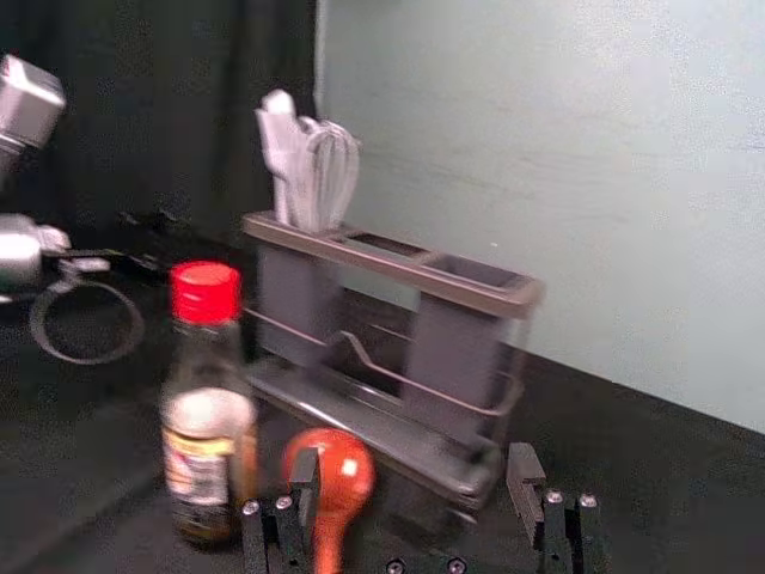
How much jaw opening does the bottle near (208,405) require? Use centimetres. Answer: 5
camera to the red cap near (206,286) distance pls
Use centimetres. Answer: 22
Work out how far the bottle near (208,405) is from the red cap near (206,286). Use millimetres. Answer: 65
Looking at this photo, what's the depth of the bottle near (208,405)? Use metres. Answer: 0.24
